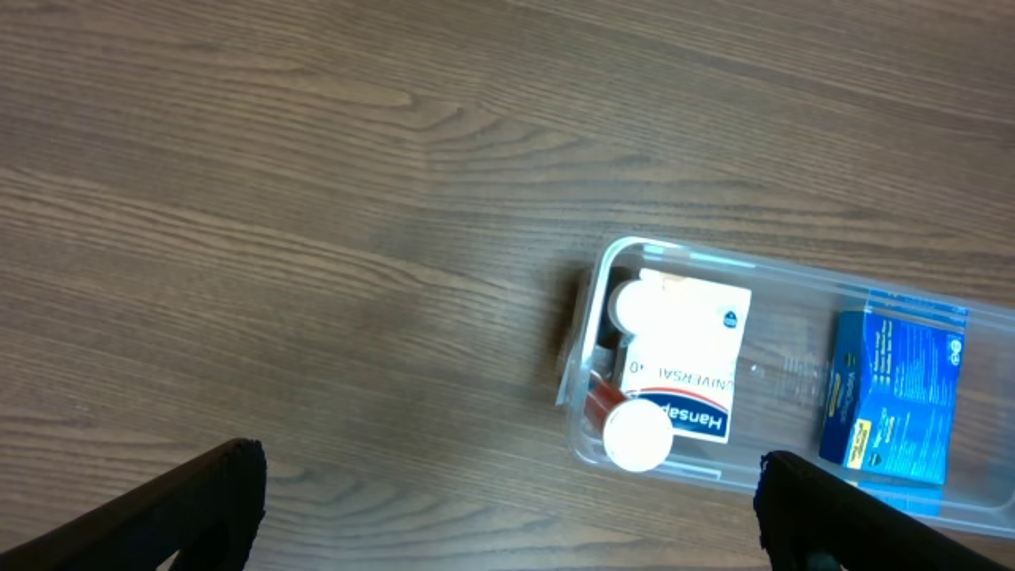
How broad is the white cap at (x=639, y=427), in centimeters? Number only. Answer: 3.3
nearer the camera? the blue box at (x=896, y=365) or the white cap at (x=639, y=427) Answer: white cap
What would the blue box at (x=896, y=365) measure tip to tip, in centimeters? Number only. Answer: 11.1
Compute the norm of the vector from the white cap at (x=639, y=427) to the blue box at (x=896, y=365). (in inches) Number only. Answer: 9.7
